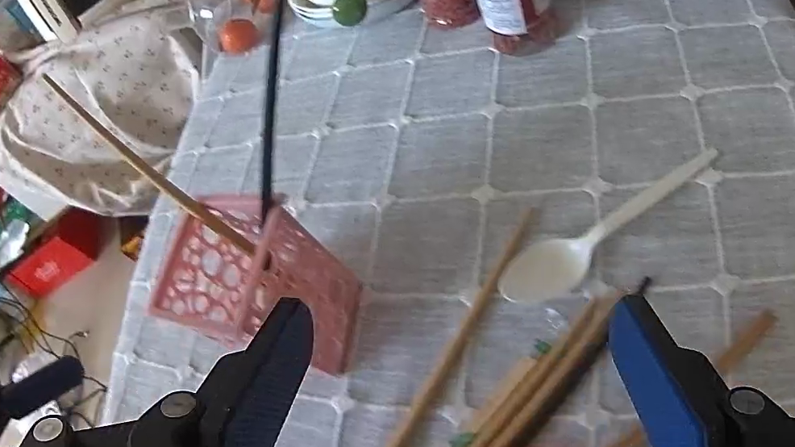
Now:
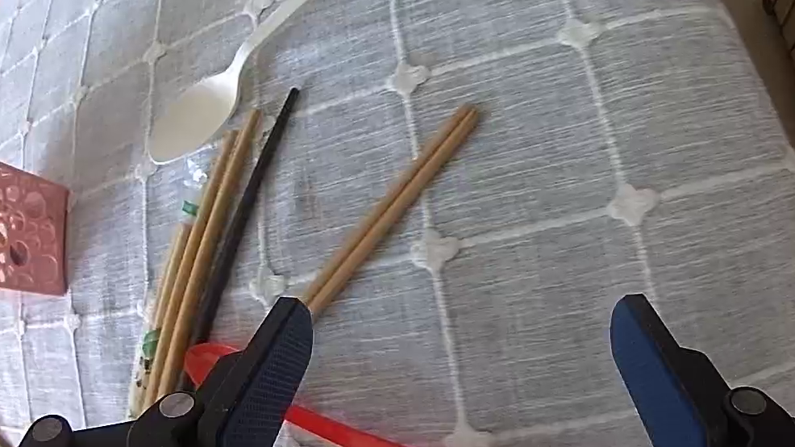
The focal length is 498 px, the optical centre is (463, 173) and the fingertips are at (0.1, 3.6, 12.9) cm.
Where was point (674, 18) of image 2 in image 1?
out of view
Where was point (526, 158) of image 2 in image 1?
out of view
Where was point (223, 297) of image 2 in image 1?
[551, 419]
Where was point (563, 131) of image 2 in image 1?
out of view
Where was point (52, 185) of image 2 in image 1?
[352, 276]
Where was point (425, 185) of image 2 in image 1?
[733, 362]
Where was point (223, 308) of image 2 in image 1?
[548, 427]
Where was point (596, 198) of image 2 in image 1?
out of view
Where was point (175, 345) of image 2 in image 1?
out of view
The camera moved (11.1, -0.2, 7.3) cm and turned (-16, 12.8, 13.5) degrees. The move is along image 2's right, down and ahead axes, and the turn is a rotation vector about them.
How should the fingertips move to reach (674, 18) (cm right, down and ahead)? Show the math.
Same point in image 1: out of view, so can't triangulate
Depth by eye ≈ 17.9 cm
Right of the camera ≈ 8.4 cm
Down from the camera ≈ -6.2 cm
Offset = (right, down, depth) - fingertips = (8.4, -6.2, 17.9) - (0.1, 3.6, 12.9) = (8.3, -9.8, 5.0) cm
Is that point where the fingertips would close? no
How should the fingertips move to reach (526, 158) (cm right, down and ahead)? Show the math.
Same point in image 1: out of view, so can't triangulate
Depth by eye ≈ 17.8 cm
Right of the camera = (x - centre x) * depth / focal length = (526 - 463) * 17.8 / 498 = 2.3 cm
Down from the camera = (y - centre y) * depth / focal length = (158 - 173) * 17.8 / 498 = -0.5 cm
Offset = (right, down, depth) - fingertips = (2.3, -0.5, 17.8) - (0.1, 3.6, 12.9) = (2.2, -4.1, 4.9) cm
Is that point where the fingertips would close? no
